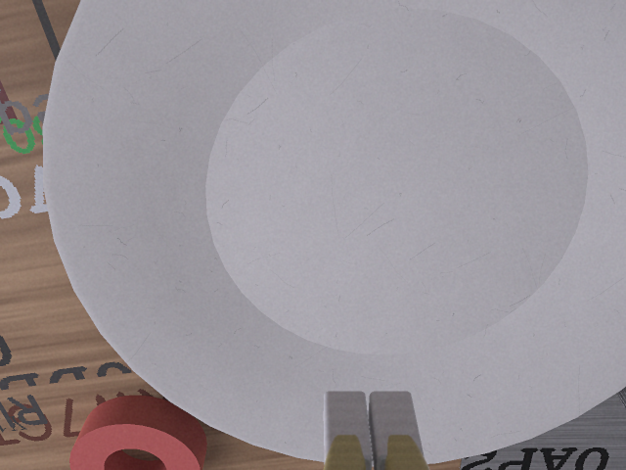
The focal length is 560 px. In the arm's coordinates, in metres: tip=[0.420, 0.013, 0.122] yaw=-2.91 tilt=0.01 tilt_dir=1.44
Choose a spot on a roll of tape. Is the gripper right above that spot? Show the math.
Roll of tape: at (142, 432)
Going straight down, the gripper lands at: (340, 157)
Gap right in the image ≈ -0.094 m
Gap up in the image ≈ -0.137 m
Image right, in the arm's axes = (cos(yaw), sin(yaw)) = (cos(-2.91), sin(-2.91)) = (-0.973, -0.230)
Image up, in the arm's axes = (-sin(yaw), cos(yaw)) = (0.230, -0.973)
Move = gap right · image right + gap up · image up = -0.094 · (-0.973, -0.230) + (-0.137) · (0.230, -0.973) = (0.060, 0.155) m
New position = tip + move = (0.420, 0.013) + (0.060, 0.155) = (0.480, 0.168) m
Length of the move = √(0.060² + 0.155²) = 0.166 m
Lined up (within 0.02 m)? 0.166 ≥ 0.02, so no
